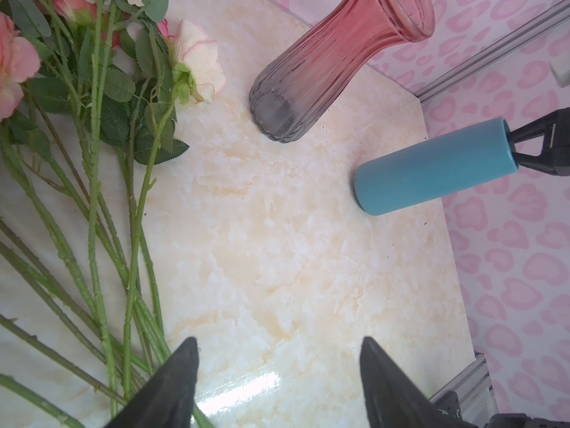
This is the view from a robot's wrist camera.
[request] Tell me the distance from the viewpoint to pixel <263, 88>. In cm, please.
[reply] 32.1 centimetres.
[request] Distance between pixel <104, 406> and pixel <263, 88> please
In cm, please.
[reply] 35.8 centimetres.
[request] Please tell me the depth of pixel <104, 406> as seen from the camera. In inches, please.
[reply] 7.9 inches.
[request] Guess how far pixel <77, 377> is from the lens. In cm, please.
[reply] 19.5 centimetres.
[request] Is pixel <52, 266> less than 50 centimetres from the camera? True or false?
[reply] True.
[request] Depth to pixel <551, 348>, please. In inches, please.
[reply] 22.6 inches.
